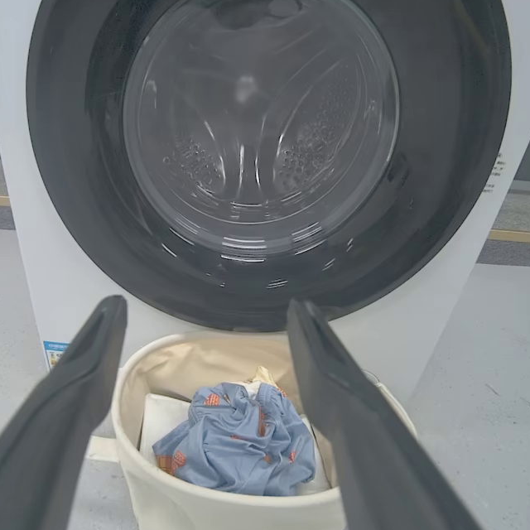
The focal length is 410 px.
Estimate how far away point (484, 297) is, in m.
1.05
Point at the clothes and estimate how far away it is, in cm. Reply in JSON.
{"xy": [233, 448], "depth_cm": 45.0}
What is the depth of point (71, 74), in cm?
40.9
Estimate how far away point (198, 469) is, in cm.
44.1
